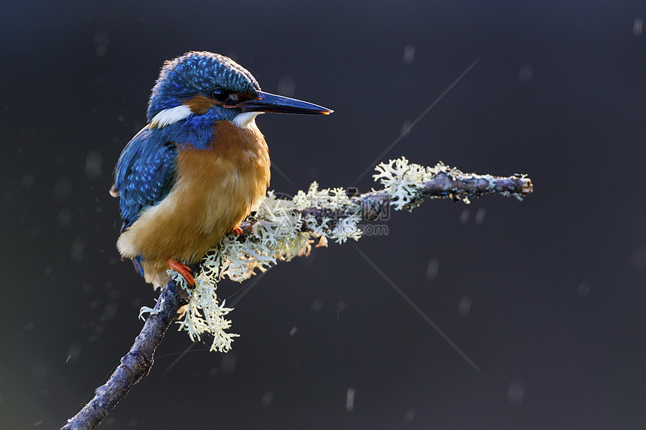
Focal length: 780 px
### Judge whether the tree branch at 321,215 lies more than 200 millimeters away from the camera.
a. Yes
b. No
a

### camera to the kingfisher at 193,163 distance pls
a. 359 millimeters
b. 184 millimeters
a

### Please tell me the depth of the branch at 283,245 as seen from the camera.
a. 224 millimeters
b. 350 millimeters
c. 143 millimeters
b

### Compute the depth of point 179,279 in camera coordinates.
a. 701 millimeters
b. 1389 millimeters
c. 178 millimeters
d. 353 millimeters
d

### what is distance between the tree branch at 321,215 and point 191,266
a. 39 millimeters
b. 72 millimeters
b

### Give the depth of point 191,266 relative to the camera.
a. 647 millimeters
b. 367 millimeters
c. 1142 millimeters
b

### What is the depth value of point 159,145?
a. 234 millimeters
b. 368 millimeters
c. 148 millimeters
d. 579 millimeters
b

